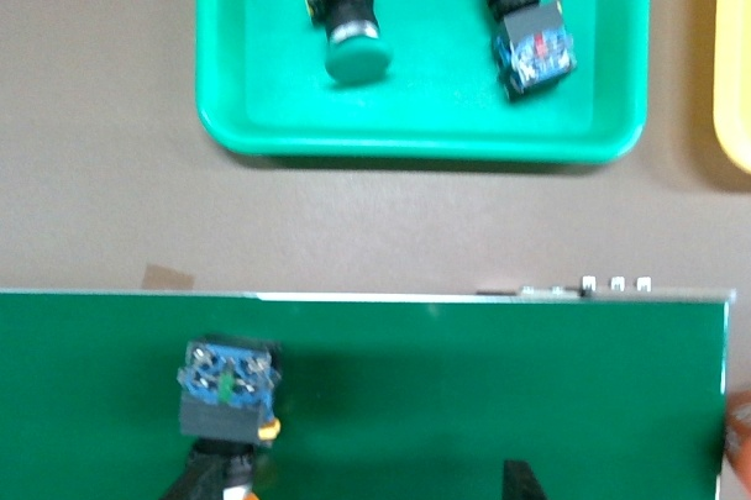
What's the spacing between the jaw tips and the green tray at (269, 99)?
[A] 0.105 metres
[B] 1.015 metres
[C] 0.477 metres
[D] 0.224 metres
D

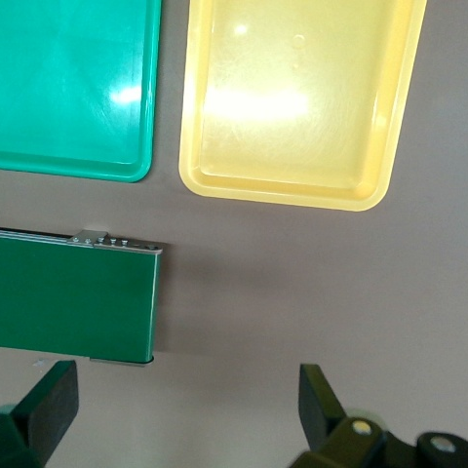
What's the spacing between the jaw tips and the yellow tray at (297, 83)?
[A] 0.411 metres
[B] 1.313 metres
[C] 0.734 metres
A

